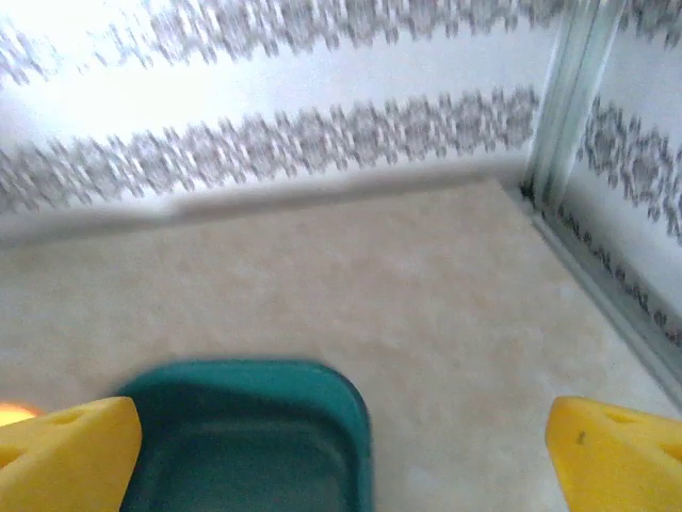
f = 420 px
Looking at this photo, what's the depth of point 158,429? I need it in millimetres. Point 158,429 sits about 279 millimetres away.
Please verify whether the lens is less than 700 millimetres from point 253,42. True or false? true
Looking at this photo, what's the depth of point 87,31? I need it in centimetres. Maybe 37.5 centimetres.
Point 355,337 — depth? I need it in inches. About 13.9 inches from the camera.
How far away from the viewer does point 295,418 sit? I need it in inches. Estimated at 11.5 inches.
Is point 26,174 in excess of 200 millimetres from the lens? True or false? true
